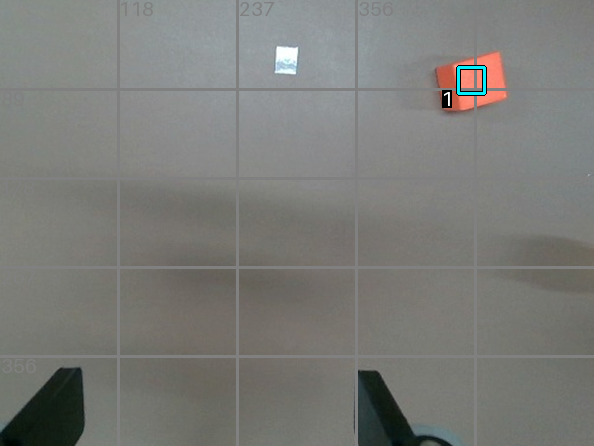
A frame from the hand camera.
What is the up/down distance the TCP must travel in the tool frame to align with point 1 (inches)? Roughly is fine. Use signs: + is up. 6
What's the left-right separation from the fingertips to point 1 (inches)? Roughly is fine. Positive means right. 9
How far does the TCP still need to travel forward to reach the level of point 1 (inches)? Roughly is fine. 13
